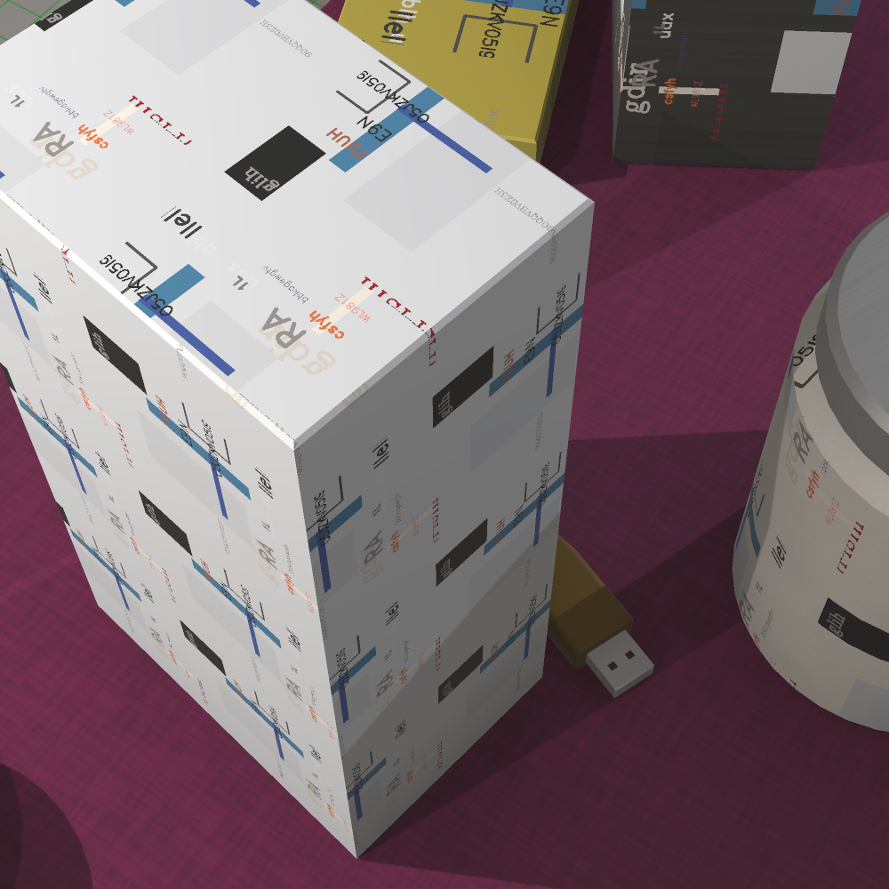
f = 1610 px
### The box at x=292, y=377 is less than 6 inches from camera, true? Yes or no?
No.

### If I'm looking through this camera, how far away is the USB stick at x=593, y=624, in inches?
15.6 inches.

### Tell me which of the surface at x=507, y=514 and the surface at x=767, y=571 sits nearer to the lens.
The surface at x=507, y=514.

